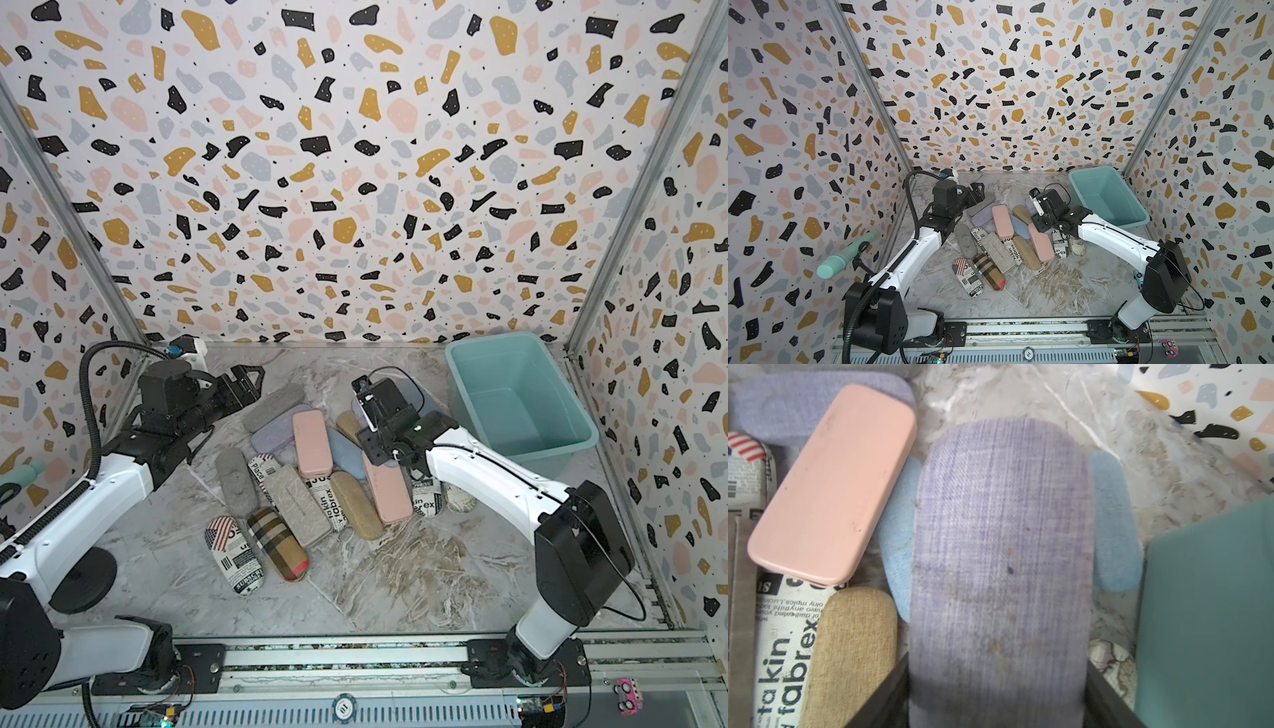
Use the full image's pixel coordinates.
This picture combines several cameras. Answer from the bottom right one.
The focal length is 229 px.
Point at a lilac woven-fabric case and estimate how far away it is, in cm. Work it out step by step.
Pixel: (1003, 539)
Edge pixels: (912, 574), (1091, 583)
Size in pixels = √((1091 − 912)² + (583 − 574)²) = 179 px
True size ≈ 5.6 cm
Distance from the camera = focal length × true size ÷ size in pixels = 229 × 5.6 ÷ 179 = 7.2 cm
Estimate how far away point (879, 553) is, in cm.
23.3
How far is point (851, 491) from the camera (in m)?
0.18
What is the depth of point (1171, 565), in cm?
23.4
